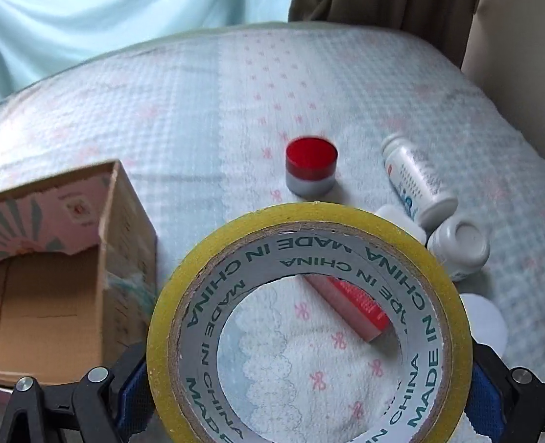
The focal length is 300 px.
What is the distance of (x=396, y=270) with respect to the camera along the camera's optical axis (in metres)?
0.086

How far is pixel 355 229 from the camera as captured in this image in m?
0.087

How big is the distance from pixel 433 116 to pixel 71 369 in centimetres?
53.9

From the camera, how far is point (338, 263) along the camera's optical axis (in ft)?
0.318

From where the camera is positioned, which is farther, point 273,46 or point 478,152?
point 273,46

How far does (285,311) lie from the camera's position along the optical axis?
241 mm

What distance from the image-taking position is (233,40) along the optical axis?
52.9cm

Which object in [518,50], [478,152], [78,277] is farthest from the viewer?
[518,50]

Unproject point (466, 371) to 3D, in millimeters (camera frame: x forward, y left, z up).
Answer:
(68, -56, -45)

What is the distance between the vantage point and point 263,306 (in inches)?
9.64

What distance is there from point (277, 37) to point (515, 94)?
22.75 inches

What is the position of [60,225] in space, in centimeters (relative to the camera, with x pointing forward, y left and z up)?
(23.7, 20.5, -0.2)

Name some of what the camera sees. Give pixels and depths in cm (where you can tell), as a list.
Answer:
- red box [350, 304]: 20.7 cm
- white disc [487, 321]: 18.1 cm
- open cardboard box [32, 272]
- yellow tape roll [443, 321]: 7.5 cm
- red-lidded jar [311, 167]: 28.1 cm
- small white bottle [461, 243]: 21.8 cm

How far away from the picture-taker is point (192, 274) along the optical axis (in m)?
0.086

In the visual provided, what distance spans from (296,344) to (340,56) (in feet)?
1.614

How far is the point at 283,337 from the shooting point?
22.9 centimetres

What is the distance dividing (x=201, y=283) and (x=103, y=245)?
118 millimetres

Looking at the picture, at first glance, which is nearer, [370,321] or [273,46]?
[370,321]
